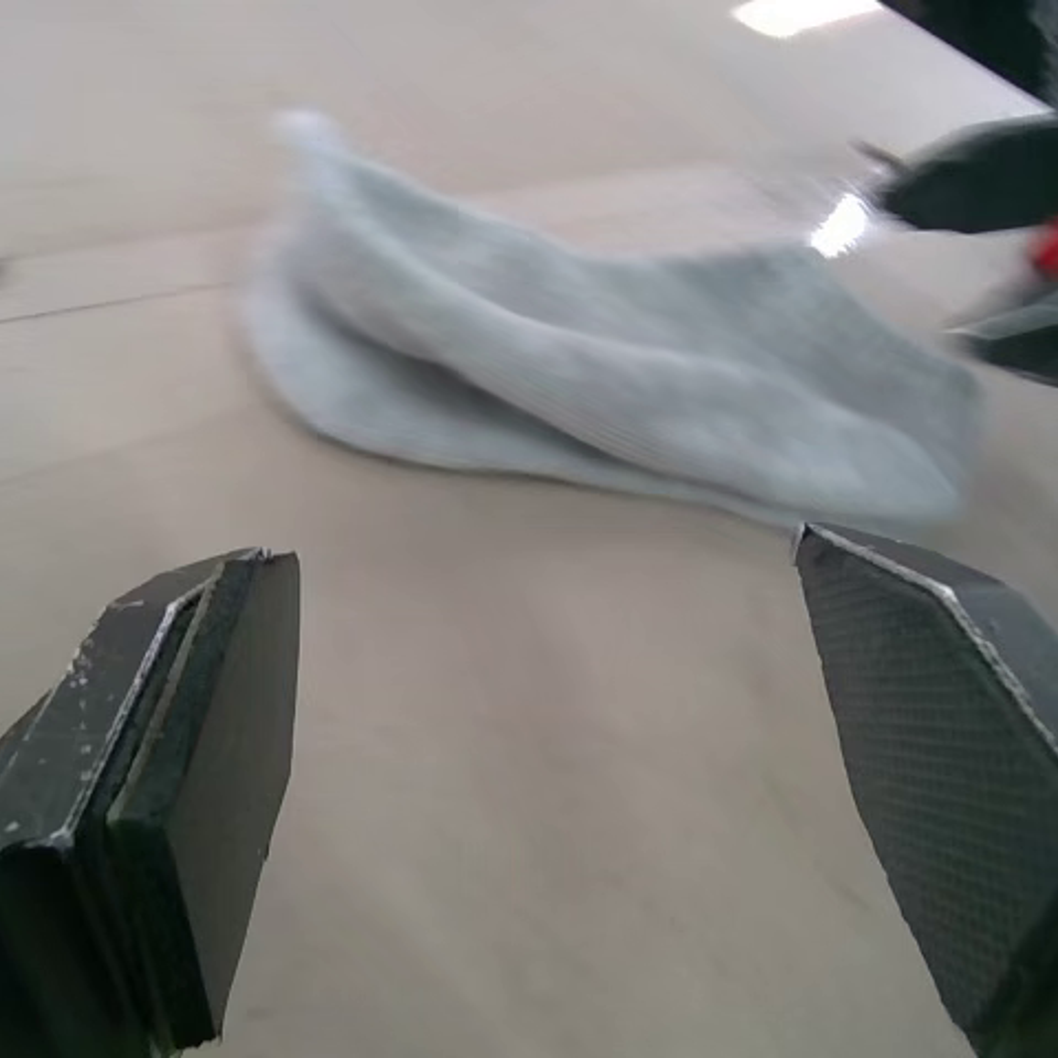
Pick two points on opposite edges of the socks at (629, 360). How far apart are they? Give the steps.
True size: about 19.6 cm
Opposite edges: (259, 261), (976, 454)
Size in the image = sqrt((976 - 259)^2 + (454 - 261)^2) = 743 px
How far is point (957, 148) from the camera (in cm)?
22.9
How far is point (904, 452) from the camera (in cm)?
22.7
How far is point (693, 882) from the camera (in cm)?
13.3
